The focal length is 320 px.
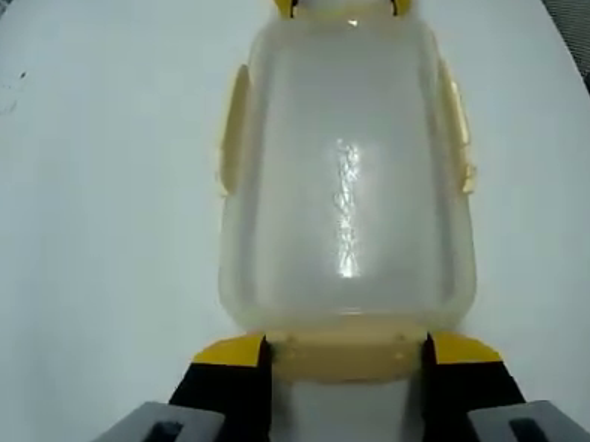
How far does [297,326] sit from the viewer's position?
0.120 meters

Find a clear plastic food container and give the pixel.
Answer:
(345, 184)

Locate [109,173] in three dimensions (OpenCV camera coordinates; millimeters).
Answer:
(-127, -27, 185)

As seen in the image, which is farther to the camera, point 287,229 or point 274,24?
point 274,24

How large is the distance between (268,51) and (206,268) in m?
0.120

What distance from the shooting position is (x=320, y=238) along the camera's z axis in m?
0.126

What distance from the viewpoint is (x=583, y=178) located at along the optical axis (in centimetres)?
12.7

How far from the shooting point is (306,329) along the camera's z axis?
0.382 feet

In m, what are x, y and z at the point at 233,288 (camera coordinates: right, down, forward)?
(-0.027, 0.029, 0.133)

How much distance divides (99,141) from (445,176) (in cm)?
22.6

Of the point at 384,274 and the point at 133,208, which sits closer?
the point at 384,274

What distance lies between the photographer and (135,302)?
16.0 cm

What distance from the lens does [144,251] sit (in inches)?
6.52

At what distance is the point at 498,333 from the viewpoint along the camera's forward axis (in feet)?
0.398

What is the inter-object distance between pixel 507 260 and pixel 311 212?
9.8 centimetres

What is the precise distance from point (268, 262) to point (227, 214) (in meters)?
0.029

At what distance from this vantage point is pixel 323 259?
0.124 metres

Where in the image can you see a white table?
[69, 202]
